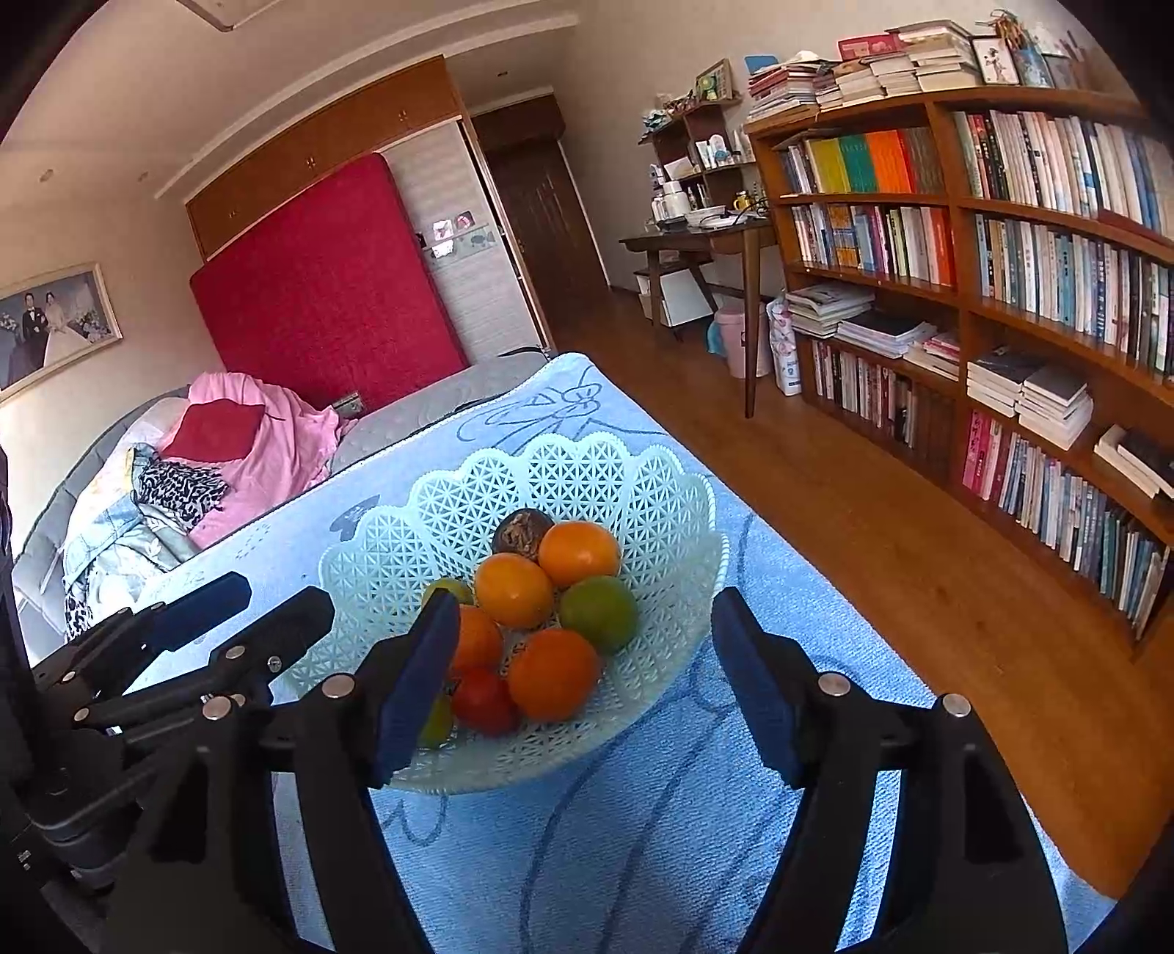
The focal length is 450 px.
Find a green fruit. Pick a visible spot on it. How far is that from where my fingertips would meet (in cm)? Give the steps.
Where the fingertips would meet: pixel (585, 606), depth ≈ 12.9 cm
Green fruit: pixel (596, 607), depth ≈ 18.3 cm
Forward = object depth − fingertip depth = 18.3 − 12.9 = 5.4 cm
Right of the fingertips ≈ 0.5 cm
Down from the fingertips ≈ 1.6 cm
Straight-line distance = √(forward² + right² + down²) = √(5.4² + 0.5² + 1.6²) = 5.7 cm
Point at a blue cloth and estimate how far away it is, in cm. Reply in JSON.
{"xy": [650, 842], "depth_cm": 11.7}
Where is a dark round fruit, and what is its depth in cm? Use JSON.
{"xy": [519, 534], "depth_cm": 24.4}
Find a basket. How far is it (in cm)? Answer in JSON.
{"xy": [658, 508], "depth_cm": 22.5}
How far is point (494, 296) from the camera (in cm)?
311.0
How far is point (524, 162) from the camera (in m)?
4.316
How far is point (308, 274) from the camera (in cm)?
243.5
